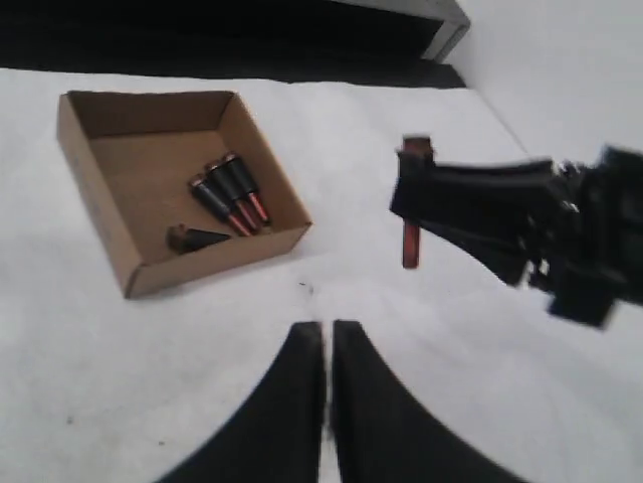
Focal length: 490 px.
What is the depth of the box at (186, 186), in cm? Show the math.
Physical size: about 15.7 cm
Edge pixels: (148, 94), (222, 270)
Apparent size = sqrt((222 - 148)^2 + (270 - 94)^2) = 191 px
Depth = focal length * physical size / apparent size = 490 * 15.7 / 191 = 40.3 cm
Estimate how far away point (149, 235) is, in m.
0.388
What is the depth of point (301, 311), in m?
0.411
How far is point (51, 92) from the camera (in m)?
0.424
